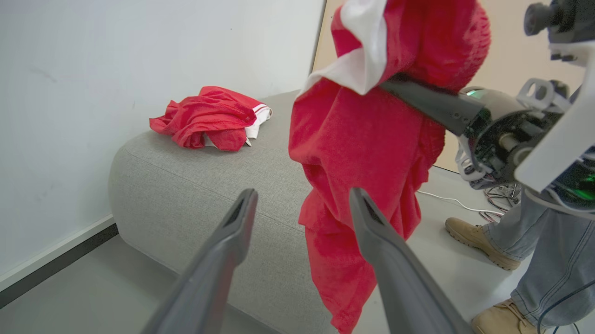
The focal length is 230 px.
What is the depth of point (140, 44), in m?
0.517
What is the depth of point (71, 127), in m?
0.449
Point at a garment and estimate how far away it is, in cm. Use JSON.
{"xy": [366, 144], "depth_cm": 15.9}
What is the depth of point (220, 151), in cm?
43.3
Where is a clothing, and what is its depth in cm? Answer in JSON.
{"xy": [211, 119], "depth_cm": 39.2}
